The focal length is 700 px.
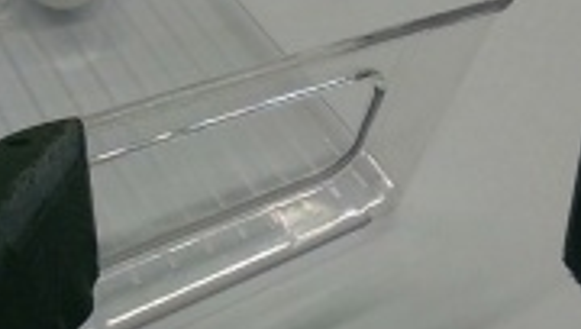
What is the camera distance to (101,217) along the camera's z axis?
186 millimetres

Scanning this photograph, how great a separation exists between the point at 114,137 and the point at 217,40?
0.425 feet

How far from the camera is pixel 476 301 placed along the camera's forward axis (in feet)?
0.627

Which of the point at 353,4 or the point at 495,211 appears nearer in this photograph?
the point at 495,211

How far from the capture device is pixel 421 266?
0.196 meters

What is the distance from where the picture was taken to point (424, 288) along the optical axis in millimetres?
191

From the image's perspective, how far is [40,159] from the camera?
3.43 inches

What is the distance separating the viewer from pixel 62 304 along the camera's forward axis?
0.087 metres

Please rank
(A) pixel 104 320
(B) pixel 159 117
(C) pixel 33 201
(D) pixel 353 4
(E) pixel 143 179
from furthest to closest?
(D) pixel 353 4 → (E) pixel 143 179 → (A) pixel 104 320 → (B) pixel 159 117 → (C) pixel 33 201

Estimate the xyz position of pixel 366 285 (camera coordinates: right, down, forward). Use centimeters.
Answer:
(2.0, 3.3, 18.8)

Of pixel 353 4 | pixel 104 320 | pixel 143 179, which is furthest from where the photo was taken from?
pixel 353 4

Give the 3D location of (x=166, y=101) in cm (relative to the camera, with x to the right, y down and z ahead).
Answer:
(-2.1, -1.0, 11.8)

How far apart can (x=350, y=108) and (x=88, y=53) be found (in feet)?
0.283

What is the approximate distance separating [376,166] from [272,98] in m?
0.082

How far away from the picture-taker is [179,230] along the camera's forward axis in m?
0.187

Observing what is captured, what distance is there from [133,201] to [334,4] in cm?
12.1

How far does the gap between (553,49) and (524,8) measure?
26 millimetres

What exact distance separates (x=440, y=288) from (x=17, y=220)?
0.138 metres

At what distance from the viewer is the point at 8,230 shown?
7.5cm

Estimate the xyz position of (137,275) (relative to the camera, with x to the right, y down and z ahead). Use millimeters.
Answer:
(-39, 28, 177)

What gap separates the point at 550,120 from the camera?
24.8 centimetres

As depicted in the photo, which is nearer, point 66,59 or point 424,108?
point 424,108
